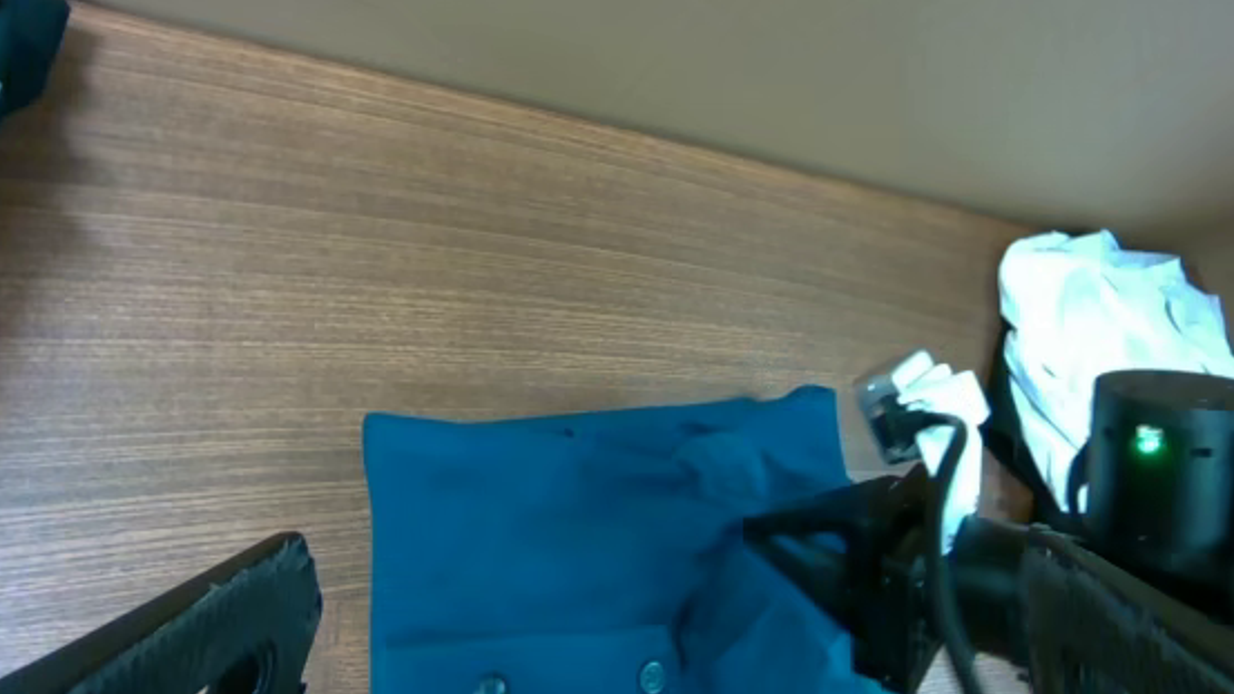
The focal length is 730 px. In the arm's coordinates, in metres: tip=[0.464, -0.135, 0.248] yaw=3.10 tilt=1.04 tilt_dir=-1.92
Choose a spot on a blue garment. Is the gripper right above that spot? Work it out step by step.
Blue garment: pixel (574, 588)
Going straight down, the gripper lands at: (375, 663)
Gap right in the picture ≈ 0.084 m
Gap up in the picture ≈ 0.037 m
Picture right, in the arm's axes = (cos(yaw), sin(yaw)) = (cos(3.10), sin(3.10)) = (-0.999, 0.042)
Picture up, in the arm's axes = (-sin(yaw), cos(yaw)) = (-0.042, -0.999)
Move = gap right · picture right + gap up · picture up = 0.084 · (-0.999, 0.042) + 0.037 · (-0.042, -0.999) = (-0.085, -0.033) m
New position = tip + move = (0.464, -0.135) + (-0.085, -0.033) = (0.379, -0.168) m
Length of the move = √((-0.085)² + (-0.033)²) = 0.091 m
Lined up (within 0.02 m)? 0.091 ≥ 0.02, so no
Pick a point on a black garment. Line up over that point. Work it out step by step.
Black garment: pixel (18, 25)
Going straight down, the gripper lands at: (375, 663)
Gap right in the picture ≈ -0.198 m
Gap up in the picture ≈ 0.238 m
Picture right, in the arm's axes = (cos(yaw), sin(yaw)) = (cos(3.10), sin(3.10)) = (-0.999, 0.042)
Picture up, in the arm's axes = (-sin(yaw), cos(yaw)) = (-0.042, -0.999)
Move = gap right · picture right + gap up · picture up = -0.198 · (-0.999, 0.042) + 0.238 · (-0.042, -0.999) = (0.188, -0.246) m
New position = tip + move = (0.464, -0.135) + (0.188, -0.246) = (0.652, -0.381) m
Length of the move = √(0.188² + (-0.246)²) = 0.310 m
Lined up already (within 0.02 m)? 0.310 ≥ 0.02, so no
